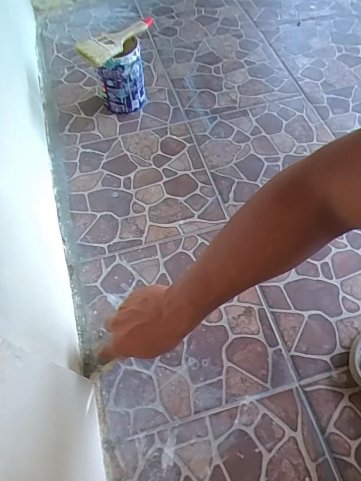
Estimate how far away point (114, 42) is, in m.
0.712
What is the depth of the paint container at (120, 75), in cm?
78.0
